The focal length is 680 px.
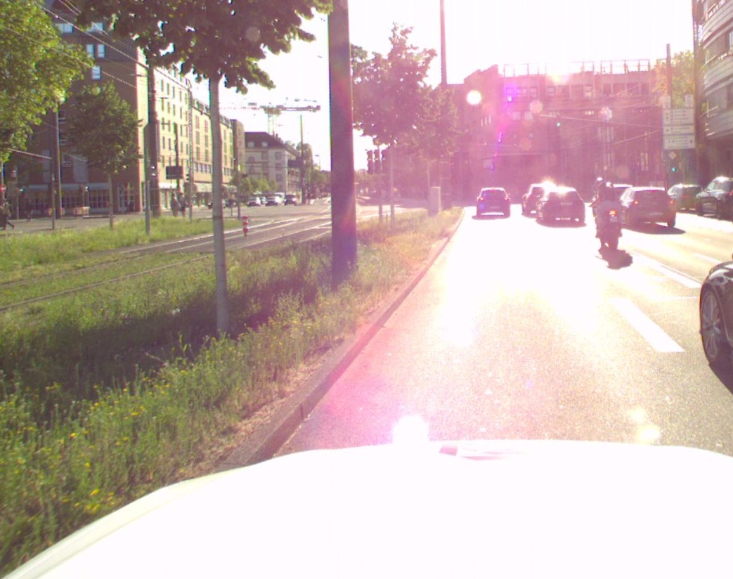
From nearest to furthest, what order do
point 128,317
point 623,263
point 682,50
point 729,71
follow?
point 128,317 → point 623,263 → point 729,71 → point 682,50

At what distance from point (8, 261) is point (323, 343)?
15800mm

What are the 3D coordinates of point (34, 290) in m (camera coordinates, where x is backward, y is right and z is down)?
(-14.26, -6.05, -0.10)

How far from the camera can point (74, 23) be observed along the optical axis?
6.15 m

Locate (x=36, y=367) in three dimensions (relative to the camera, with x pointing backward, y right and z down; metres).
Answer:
(-5.68, -2.35, 0.52)

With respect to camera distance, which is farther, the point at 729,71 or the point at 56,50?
the point at 56,50

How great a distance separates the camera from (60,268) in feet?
59.4

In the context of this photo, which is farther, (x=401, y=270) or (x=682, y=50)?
(x=682, y=50)

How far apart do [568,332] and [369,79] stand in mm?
12160

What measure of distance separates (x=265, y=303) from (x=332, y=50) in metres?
4.05

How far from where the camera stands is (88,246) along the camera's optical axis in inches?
901

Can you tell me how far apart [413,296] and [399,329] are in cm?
207

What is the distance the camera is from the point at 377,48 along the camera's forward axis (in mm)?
17151

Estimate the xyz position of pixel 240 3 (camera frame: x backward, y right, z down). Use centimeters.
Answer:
(-642, -117, -266)

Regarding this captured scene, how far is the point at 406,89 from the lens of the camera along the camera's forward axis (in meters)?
16.5

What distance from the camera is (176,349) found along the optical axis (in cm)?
636

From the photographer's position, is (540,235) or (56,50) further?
(56,50)

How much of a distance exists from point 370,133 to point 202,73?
427 inches

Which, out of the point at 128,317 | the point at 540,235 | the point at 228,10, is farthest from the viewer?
the point at 540,235

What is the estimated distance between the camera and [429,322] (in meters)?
7.78

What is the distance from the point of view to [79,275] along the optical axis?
16.7 meters

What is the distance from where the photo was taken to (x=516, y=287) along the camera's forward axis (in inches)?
398

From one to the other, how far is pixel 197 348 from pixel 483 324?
2881 millimetres
